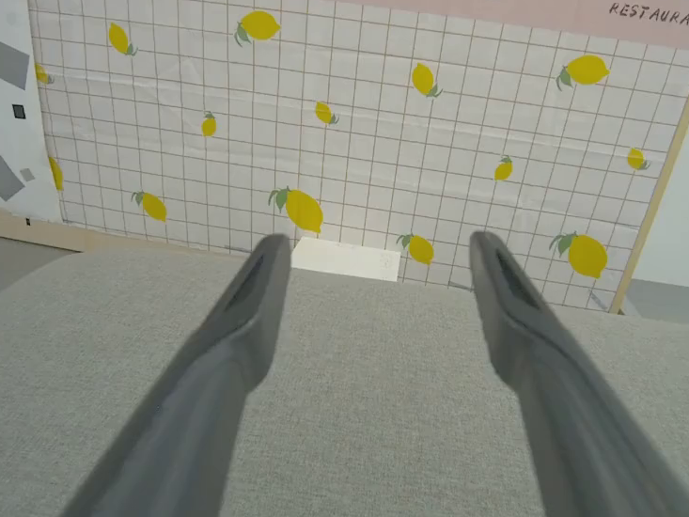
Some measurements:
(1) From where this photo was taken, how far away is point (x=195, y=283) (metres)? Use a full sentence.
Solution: Point (x=195, y=283) lies at roughly 0.432 metres from the camera.
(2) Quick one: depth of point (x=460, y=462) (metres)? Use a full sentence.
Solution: Measured from the camera, point (x=460, y=462) is 0.275 metres away.
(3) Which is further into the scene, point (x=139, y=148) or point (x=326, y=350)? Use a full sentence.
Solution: From the camera's viewpoint, the farther of point (x=139, y=148) and point (x=326, y=350) is point (x=139, y=148).
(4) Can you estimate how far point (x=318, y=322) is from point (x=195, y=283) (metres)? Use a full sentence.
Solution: Point (x=195, y=283) and point (x=318, y=322) sit about 0.127 metres from each other.
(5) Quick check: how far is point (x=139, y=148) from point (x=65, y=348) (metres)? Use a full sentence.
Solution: distance from point (x=139, y=148) to point (x=65, y=348) is roughly 0.721 metres
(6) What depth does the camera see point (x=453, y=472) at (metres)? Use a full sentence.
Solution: The camera is separated from point (x=453, y=472) by 0.270 metres.
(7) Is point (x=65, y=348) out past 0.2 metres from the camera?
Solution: Yes.
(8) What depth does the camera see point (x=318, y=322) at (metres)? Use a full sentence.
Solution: The camera depth at point (x=318, y=322) is 0.386 metres.
